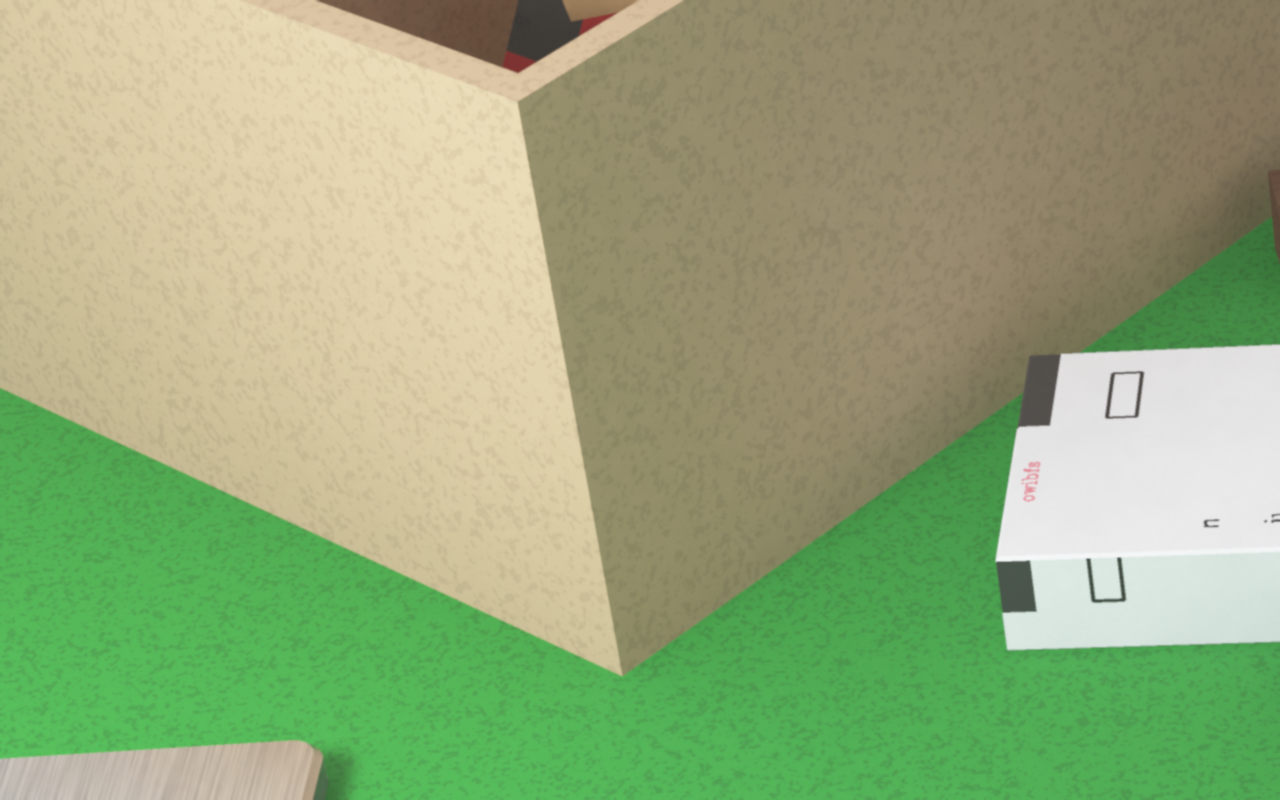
Can you measure the surface at [56, 630] to the surface at [718, 303]?
Roughly 0.2 m.

Is distance camera to the surface at [798, 528] smaller than 0.6 m? (yes/no)
No.

What's the z-distance of the surface at [718, 303] from the camera?
Roughly 1.3 m.

